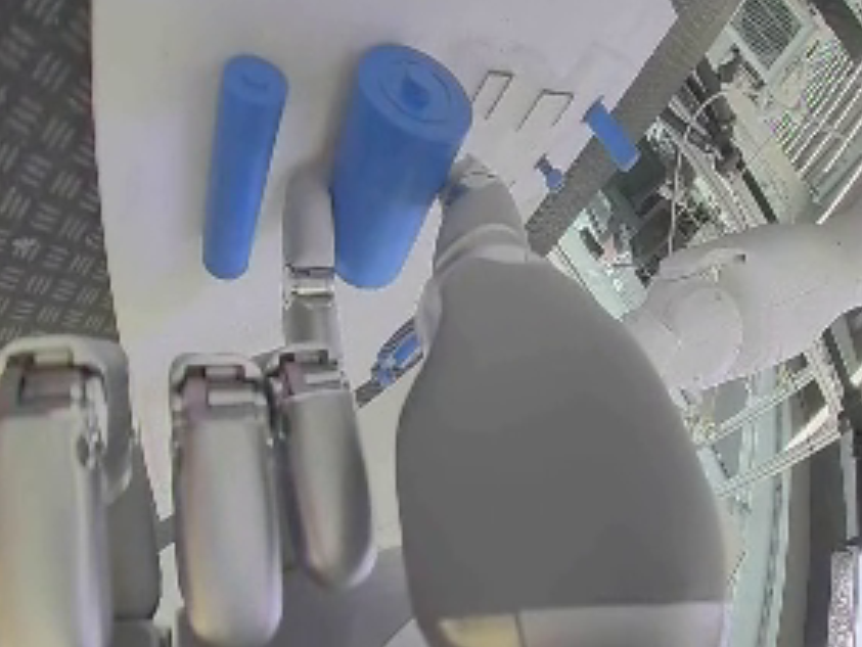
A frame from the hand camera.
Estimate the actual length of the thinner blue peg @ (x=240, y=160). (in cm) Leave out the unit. 5
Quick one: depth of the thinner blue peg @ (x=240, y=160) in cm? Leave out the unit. 8
